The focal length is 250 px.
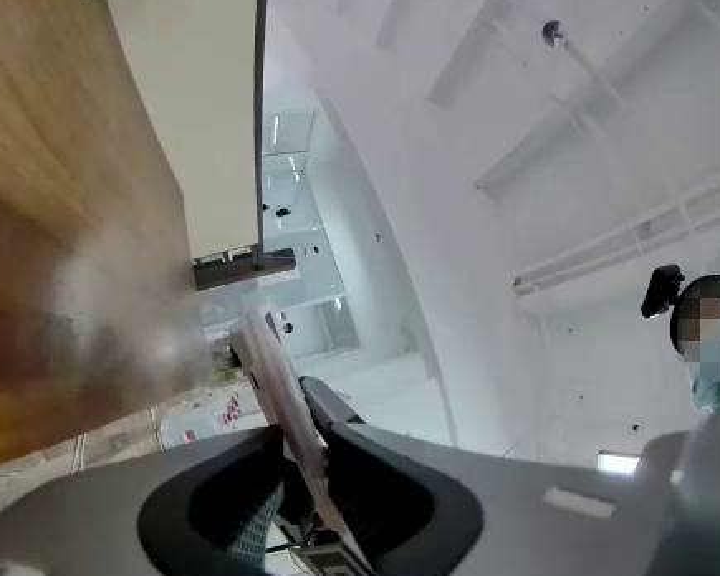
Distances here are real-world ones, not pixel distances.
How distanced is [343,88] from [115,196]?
127.52 inches

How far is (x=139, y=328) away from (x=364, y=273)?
12.474 feet

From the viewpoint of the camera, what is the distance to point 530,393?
233.1 centimetres

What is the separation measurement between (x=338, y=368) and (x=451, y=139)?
342.4cm

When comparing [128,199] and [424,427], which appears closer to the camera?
[128,199]

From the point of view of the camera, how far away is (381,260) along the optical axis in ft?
12.095

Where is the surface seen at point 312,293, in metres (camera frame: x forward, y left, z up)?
(3.852, 0.746, -0.087)

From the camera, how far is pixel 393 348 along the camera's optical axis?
3.970m

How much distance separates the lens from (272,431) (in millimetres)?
90

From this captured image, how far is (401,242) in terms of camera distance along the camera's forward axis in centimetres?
218.8

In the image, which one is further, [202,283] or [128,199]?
[202,283]

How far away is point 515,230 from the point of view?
8.565 ft

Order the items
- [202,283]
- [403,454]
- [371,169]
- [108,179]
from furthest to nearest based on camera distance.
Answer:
[371,169], [202,283], [108,179], [403,454]

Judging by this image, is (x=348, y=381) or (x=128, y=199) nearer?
(x=128, y=199)

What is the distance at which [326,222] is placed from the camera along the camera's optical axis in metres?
4.016

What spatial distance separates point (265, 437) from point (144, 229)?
434 millimetres

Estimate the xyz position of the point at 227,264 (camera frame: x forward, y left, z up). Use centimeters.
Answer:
(153.6, 88.7, 17.4)

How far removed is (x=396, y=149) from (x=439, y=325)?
71.78 inches

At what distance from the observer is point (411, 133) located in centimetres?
267.7

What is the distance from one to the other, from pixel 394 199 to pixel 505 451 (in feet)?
8.627

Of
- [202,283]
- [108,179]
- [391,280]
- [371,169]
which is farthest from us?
[391,280]

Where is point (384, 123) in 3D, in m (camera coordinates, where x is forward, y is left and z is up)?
(2.581, -0.327, 1.837)

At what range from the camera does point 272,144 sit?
351.5cm
